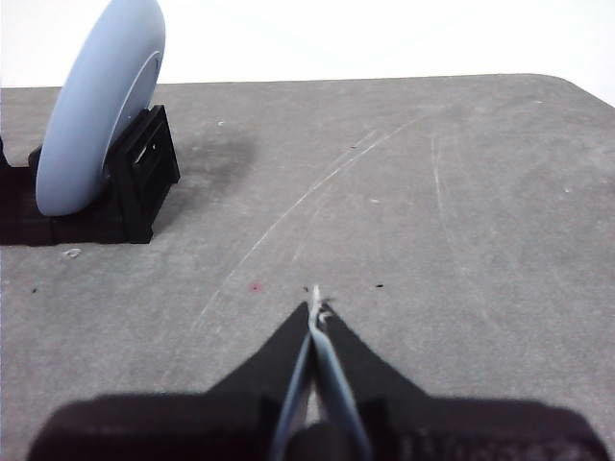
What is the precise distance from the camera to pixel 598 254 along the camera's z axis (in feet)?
1.087

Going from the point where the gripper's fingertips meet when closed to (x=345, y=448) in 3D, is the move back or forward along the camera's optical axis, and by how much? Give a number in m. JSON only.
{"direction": "back", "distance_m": 0.051}

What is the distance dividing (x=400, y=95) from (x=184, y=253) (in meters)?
0.450

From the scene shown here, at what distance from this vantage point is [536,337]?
0.876 ft

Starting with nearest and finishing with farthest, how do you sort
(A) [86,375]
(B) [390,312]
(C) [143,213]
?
(A) [86,375]
(B) [390,312]
(C) [143,213]

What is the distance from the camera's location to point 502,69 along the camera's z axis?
0.736 m

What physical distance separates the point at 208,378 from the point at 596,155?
0.462 m

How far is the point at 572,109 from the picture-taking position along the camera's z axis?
0.591m

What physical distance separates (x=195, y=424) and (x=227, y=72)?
742mm

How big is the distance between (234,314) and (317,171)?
0.702 ft

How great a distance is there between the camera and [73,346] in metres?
0.267

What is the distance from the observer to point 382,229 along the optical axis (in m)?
0.368

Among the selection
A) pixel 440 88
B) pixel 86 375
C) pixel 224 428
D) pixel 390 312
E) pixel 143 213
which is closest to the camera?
pixel 224 428

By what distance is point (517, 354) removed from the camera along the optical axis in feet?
0.844

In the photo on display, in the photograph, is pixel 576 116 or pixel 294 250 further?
pixel 576 116

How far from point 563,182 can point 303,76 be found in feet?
1.501

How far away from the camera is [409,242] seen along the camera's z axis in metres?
0.350

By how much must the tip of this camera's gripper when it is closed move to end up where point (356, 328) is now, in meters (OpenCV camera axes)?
(0.026, 0.038, 0.142)

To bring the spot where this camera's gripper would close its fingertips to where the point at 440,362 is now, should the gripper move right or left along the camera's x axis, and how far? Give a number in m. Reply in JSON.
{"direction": "right", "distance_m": 0.073}

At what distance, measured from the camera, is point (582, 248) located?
1.110 feet

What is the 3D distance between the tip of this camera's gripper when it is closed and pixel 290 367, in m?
0.046

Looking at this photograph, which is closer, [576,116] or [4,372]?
[4,372]

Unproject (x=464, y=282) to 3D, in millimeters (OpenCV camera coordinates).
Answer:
(106, 38, 310)

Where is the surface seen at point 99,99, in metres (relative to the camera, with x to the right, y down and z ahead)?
(-0.135, -0.082, 0.273)

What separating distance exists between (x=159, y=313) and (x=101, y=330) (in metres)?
0.035

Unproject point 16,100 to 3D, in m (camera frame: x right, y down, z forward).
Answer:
(-0.460, -0.199, 0.669)

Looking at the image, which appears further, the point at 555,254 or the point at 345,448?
the point at 555,254
